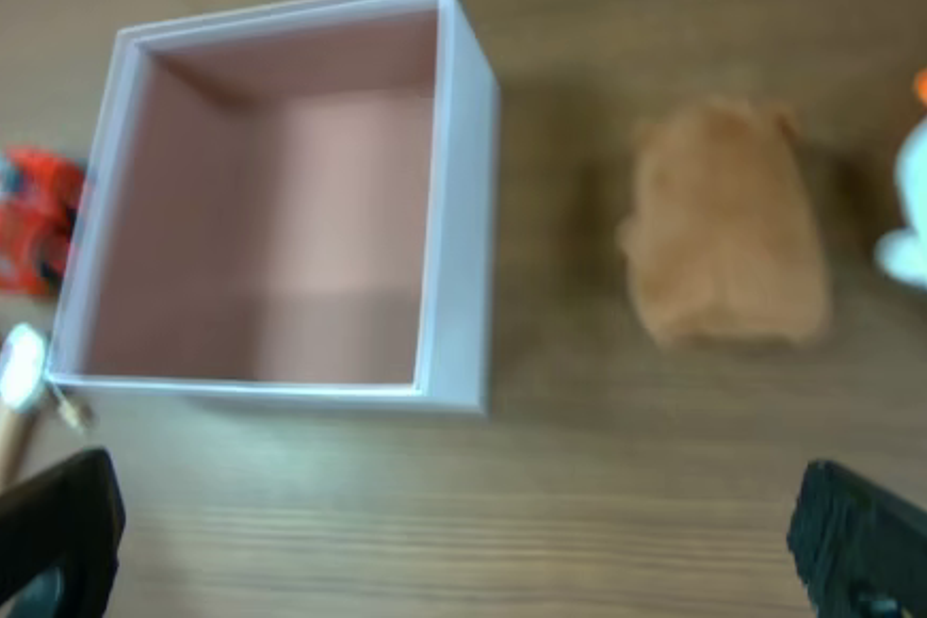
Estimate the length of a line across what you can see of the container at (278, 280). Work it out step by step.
Actual size: about 20.7 cm
Edges: (91, 178), (493, 199)
Size in the image = sqrt((493 - 91)^2 + (199 - 178)^2) = 403 px
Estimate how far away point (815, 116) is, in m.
0.35
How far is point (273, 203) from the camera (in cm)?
42.6
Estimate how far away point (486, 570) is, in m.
0.33
